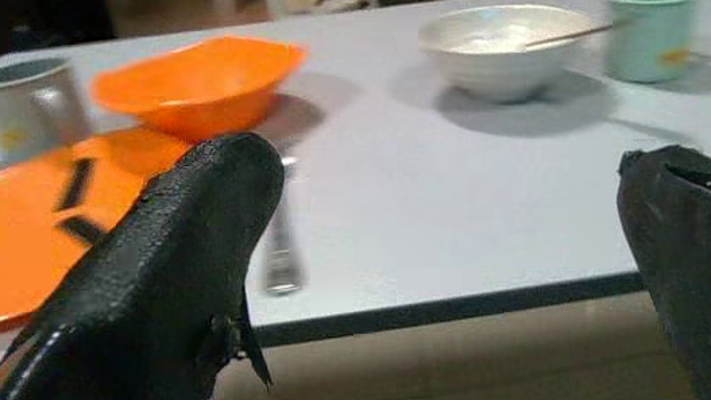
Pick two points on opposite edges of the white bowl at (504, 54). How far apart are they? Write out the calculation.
Actual size ≈ 12.1 cm
Edge pixels: (428, 54), (572, 54)
Apparent size = 572 − 428 = 144 px
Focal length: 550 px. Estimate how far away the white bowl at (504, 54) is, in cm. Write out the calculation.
Distance = focal length × actual size / apparent size = 550 × 12.1 / 144 = 46.2 cm
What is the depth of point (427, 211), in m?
0.357
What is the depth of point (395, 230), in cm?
34.2
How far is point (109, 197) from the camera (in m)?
0.396
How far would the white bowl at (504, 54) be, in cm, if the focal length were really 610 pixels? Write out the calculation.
Distance = focal length × actual size / apparent size = 610 × 12.1 / 144 = 51.3 cm
